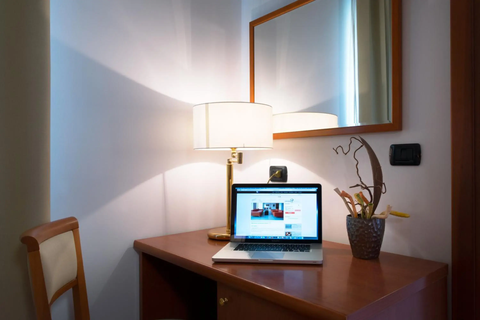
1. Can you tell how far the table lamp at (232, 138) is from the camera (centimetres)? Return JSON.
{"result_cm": 188.1}
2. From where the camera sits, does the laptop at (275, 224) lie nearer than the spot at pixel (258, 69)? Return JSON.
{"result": true}
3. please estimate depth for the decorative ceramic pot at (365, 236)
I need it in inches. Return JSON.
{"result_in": 62.9}
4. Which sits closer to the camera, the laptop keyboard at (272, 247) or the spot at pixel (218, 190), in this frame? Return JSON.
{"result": "laptop keyboard at (272, 247)"}
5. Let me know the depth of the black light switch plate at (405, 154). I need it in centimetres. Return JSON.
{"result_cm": 169.1}
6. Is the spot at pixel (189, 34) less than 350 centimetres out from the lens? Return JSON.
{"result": true}
